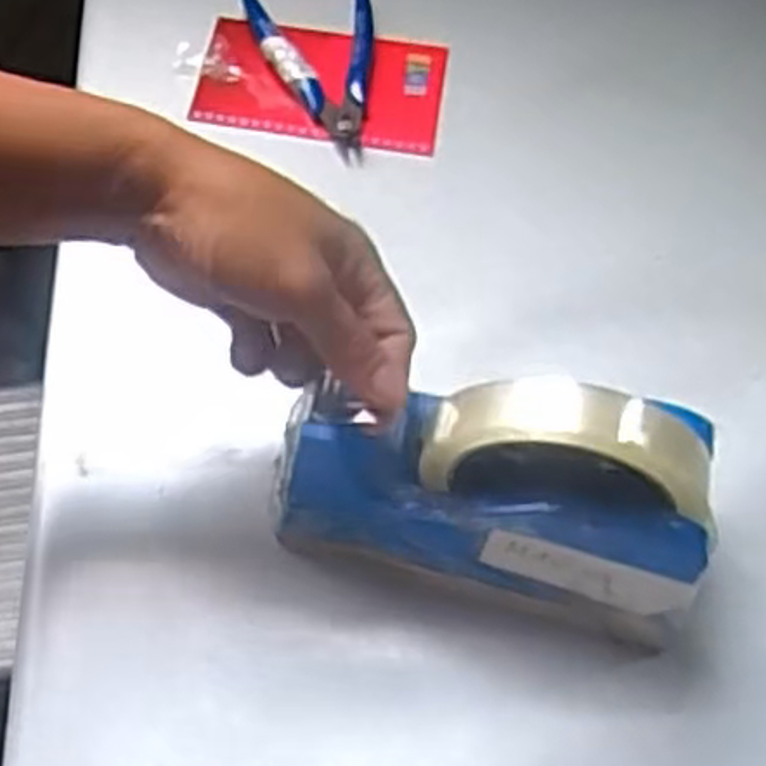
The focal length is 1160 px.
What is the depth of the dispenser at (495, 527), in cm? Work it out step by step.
Opposite edges: (286, 424), (714, 541)
True span: about 16.4 cm
Span in the image = sqrt((714 - 286)^2 + (541 - 424)^2) = 444 px
Depth = focal length * true span / span in the image = 1160 * 16.4 / 444 = 42.8 cm
